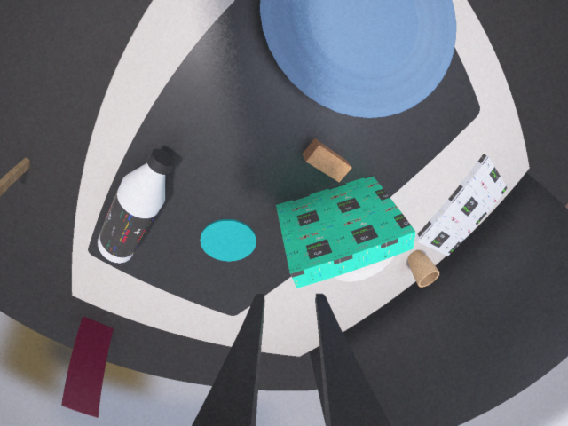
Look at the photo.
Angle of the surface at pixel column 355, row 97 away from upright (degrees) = 69 degrees
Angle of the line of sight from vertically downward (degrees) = 39 degrees
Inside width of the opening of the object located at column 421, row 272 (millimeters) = 44 mm
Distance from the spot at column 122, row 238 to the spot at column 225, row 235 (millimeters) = 155 mm
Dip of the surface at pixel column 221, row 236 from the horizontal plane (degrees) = 0 degrees
